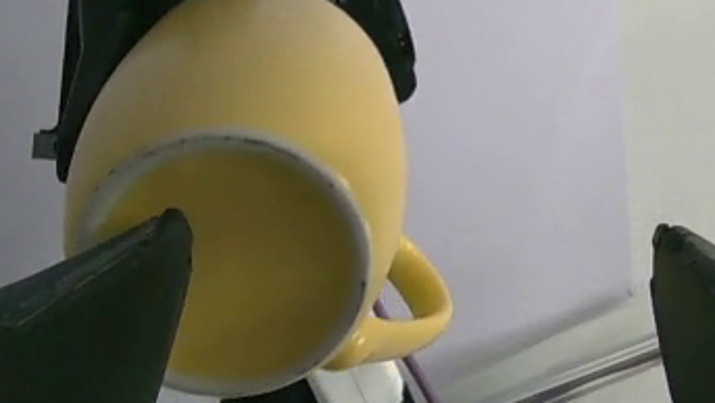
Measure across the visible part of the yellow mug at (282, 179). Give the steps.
True size ≈ 7.6 cm
Opposite edges: (65, 238), (403, 147)
Size in pixels = √((403 − 65)² + (238 − 147)²) = 350 px
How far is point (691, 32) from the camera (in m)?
1.028
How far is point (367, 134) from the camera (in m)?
0.175
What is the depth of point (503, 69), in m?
0.927
